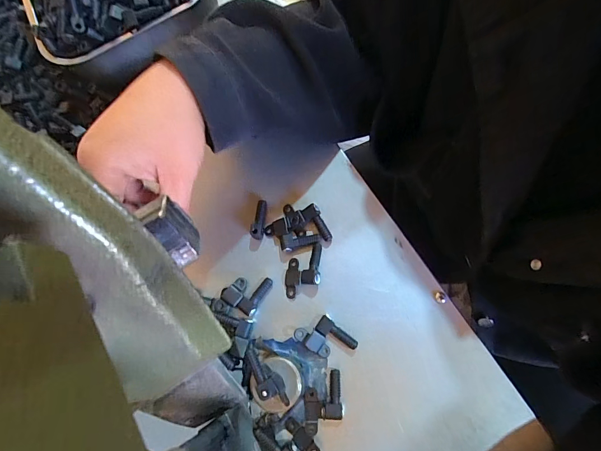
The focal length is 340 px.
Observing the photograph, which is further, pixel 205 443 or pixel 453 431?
pixel 453 431

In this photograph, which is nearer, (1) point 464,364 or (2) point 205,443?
(2) point 205,443

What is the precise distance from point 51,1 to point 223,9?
0.158 m

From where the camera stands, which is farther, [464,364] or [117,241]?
[464,364]

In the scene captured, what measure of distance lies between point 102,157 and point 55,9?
20.4 cm

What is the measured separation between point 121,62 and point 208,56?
15.7 centimetres

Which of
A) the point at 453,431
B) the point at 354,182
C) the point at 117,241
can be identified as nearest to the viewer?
the point at 117,241

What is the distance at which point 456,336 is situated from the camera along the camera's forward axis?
0.875 ft

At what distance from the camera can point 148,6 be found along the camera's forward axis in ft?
1.020

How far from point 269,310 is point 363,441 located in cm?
12.3

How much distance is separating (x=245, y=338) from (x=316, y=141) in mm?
181

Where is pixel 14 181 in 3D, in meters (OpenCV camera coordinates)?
(-0.063, -0.010, 0.077)

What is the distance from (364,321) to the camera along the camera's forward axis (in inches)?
10.99

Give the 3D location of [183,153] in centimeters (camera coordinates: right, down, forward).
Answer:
(-7.7, -4.7, 22.7)

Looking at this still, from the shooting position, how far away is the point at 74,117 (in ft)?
1.165

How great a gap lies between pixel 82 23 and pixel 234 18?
5.52 inches

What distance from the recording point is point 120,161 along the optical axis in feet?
0.689

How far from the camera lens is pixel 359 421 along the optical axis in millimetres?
258

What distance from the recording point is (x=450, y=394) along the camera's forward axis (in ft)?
0.840

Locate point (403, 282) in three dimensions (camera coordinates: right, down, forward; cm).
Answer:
(8.8, 4.9, 28.5)

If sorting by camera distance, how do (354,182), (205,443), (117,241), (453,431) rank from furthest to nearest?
(354,182)
(453,431)
(205,443)
(117,241)

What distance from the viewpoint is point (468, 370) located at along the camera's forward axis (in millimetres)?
260

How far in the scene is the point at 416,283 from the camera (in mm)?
283
